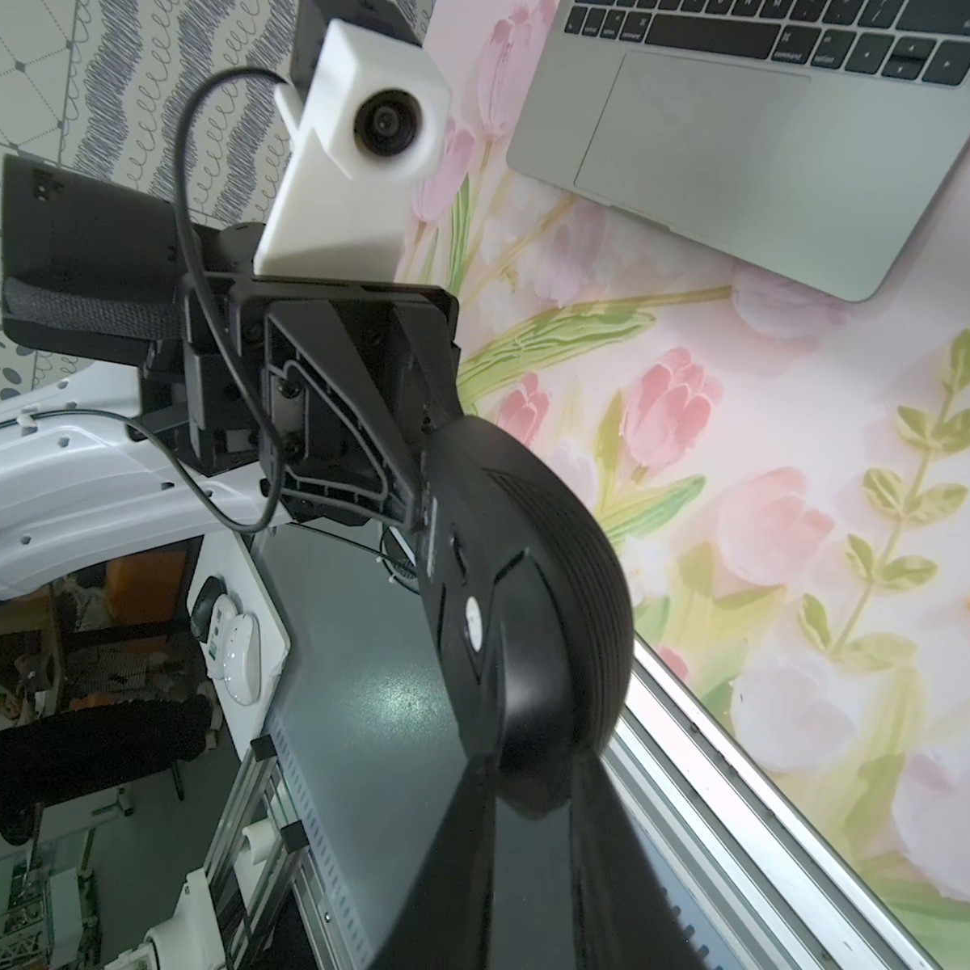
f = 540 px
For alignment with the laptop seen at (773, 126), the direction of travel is right.
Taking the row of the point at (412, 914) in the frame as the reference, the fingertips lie above it.
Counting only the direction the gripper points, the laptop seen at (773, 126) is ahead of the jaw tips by 0.290 metres.
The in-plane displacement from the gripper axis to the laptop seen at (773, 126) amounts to 0.135 metres right and 0.114 metres up.
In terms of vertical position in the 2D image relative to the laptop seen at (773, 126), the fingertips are further down.
